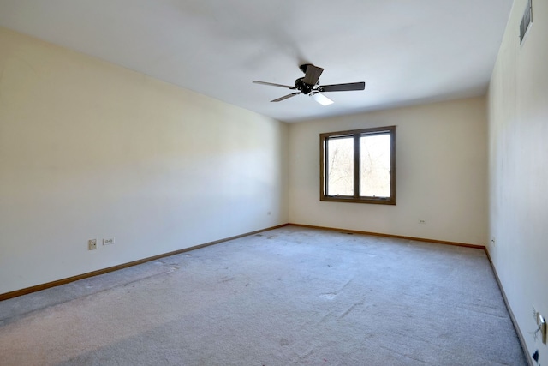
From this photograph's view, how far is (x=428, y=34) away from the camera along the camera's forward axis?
2672 millimetres

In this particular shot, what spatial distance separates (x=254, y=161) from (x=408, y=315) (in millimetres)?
4167

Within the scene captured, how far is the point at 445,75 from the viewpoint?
369 centimetres

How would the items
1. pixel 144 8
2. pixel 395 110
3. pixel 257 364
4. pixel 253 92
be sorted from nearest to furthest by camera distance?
pixel 257 364 < pixel 144 8 < pixel 253 92 < pixel 395 110

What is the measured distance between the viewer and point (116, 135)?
3.47 metres

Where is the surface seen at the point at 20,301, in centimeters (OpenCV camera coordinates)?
(-247, 115, 255)

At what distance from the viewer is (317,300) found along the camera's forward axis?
2.58m

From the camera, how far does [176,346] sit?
73.2 inches

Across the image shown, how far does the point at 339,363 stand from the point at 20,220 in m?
3.29

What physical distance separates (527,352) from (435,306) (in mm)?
759

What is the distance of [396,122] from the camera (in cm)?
535

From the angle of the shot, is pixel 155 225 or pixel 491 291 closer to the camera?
pixel 491 291

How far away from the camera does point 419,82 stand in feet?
12.9

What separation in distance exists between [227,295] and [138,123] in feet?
8.72

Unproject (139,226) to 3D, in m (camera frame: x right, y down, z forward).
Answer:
(-1.90, 0.62, 3.71)

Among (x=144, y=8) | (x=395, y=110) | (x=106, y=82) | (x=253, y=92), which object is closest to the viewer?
(x=144, y=8)

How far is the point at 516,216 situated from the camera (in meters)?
2.12

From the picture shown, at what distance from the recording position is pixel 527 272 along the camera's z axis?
1.80m

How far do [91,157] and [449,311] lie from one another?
4.20m

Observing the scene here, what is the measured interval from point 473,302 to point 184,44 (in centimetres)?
399

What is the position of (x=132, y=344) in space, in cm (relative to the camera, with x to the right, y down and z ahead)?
(-103, 116, 189)

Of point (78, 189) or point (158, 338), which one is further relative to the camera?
point (78, 189)

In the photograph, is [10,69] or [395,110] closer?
[10,69]
